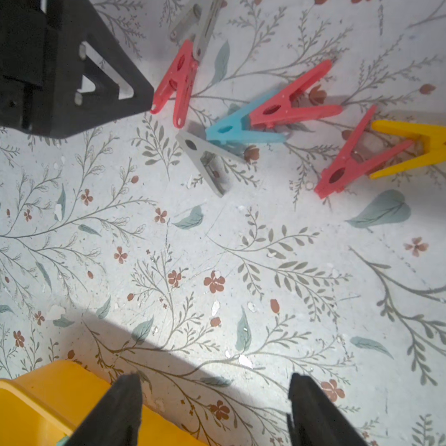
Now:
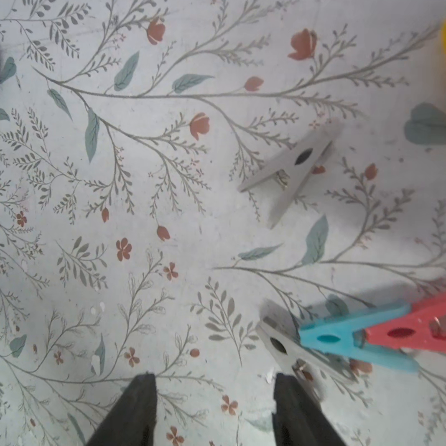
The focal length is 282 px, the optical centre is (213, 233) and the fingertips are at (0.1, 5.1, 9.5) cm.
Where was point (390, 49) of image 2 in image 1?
out of view
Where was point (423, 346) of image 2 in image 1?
[285, 116]
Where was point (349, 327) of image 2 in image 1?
[238, 115]
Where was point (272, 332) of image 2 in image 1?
[187, 135]
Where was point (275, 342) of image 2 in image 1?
[189, 142]
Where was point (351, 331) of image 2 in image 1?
[240, 118]
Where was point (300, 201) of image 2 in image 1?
[210, 33]
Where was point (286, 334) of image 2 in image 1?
[197, 135]
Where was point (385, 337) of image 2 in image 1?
[261, 116]
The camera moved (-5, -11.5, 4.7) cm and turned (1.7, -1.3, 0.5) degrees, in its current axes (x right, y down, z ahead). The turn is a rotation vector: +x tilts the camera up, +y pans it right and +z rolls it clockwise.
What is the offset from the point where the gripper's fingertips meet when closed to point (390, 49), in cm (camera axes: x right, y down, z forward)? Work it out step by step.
Match in image 1: out of view, so can't triangulate
Estimated depth ≈ 14.4 cm
Right of the camera ≈ 9.1 cm
Down from the camera ≈ -8.8 cm
From the fingertips = (right, down, depth) - fingertips = (9.1, -8.8, 14.4) - (0.1, 5.1, 9.5) = (9.0, -13.9, 4.9) cm
Between the fingers? no
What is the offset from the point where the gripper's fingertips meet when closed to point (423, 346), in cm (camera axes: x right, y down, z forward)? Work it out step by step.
Match in image 1: (285, 116)
Lens distortion: small
Without the rotation = (285, 116) rotated by (-1.7, 1.3, -0.5) degrees = (290, 124)
Parallax in y = 124 - 346 = -222 px
Pixels from centre = 124 - 233 = -109 px
Depth = (focal length × move down - pixels from centre × move ahead) / parallax = (282 × (-11.5) - (-109) × 4.7) / (-222) = (-3243 - (-512.3)) / (-222) = -2730.7 / (-222) = 12.3 cm
Right of the camera ≈ 9.2 cm
Down from the camera ≈ 4.6 cm
From the fingertips = (right, down, depth) - fingertips = (9.2, 4.6, 12.3) - (0.1, 5.1, 9.5) = (9.1, -0.5, 2.8) cm
Between the fingers? no
